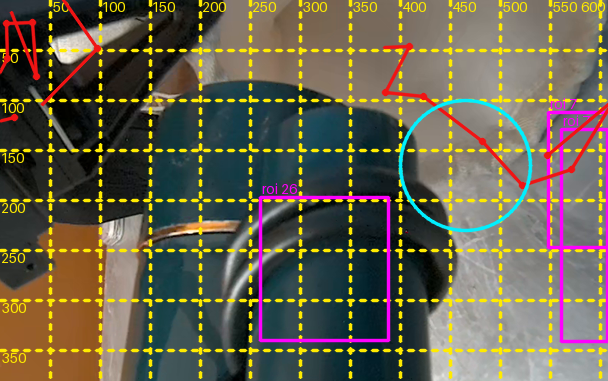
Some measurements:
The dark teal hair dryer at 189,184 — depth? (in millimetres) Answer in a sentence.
Along the camera's viewing axis, the dark teal hair dryer at 189,184 is 125 mm out.
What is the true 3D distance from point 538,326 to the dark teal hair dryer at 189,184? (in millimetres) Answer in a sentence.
A string stretched from point 538,326 to the dark teal hair dryer at 189,184 would measure 156 mm.
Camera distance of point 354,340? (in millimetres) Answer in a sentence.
By my estimate, point 354,340 is 79 mm from the camera.
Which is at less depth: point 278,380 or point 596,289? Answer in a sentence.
Looking at point 278,380 and point 596,289, the camera sits closer to point 278,380.
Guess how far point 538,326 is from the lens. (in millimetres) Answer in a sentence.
The distance between the camera and point 538,326 comes out to 204 mm.
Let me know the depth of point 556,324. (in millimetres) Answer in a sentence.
The camera depth at point 556,324 is 197 mm.
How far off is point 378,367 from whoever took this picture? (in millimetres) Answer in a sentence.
Looking through the camera, point 378,367 is about 78 mm away.
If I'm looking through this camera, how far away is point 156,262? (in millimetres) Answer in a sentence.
From the viewpoint of this photo, point 156,262 is 121 mm away.
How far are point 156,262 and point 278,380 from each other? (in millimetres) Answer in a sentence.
A straight line from point 156,262 to point 278,380 would be 52 mm long.
